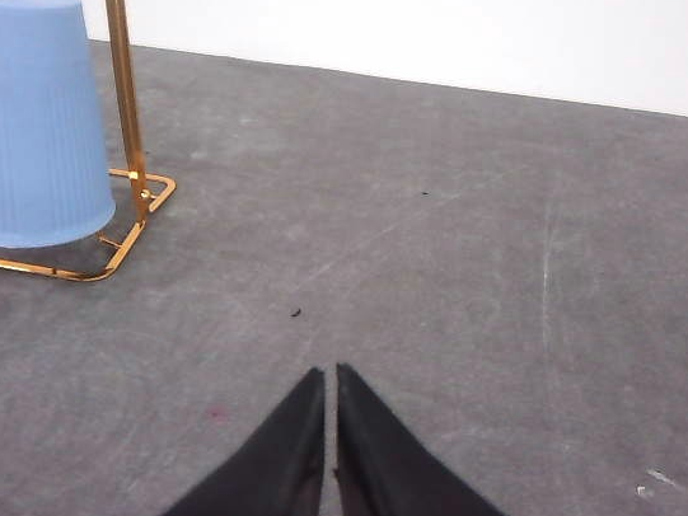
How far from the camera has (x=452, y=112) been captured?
24.13 inches

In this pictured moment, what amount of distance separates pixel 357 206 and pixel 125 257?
6.60 inches

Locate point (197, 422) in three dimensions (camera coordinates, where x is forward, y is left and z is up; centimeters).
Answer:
(25.1, 6.4, -7.2)

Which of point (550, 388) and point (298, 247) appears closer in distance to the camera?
point (550, 388)

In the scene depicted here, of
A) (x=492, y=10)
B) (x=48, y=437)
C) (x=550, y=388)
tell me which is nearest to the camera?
(x=48, y=437)

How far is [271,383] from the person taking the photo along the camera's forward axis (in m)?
0.274

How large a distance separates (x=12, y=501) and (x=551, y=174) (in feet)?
1.482

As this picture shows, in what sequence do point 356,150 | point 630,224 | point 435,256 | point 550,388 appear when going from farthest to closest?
1. point 356,150
2. point 630,224
3. point 435,256
4. point 550,388

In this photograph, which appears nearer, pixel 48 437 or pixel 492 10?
pixel 48 437

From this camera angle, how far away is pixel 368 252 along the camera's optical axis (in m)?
0.375

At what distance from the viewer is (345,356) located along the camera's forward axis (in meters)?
0.294

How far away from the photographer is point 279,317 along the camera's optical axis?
31.3 centimetres

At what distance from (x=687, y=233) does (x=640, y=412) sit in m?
0.216

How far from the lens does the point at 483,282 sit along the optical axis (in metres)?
0.361

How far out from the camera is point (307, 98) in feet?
1.989

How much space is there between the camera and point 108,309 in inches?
11.98

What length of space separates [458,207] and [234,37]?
1.311 ft

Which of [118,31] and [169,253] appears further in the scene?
[169,253]

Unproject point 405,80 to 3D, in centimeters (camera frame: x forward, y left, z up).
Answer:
(68.9, -7.3, 21.3)

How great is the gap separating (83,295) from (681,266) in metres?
0.382

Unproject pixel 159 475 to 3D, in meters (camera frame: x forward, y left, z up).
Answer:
(0.228, 0.073, -0.086)

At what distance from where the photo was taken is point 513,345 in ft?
1.034

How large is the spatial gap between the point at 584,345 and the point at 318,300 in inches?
5.85
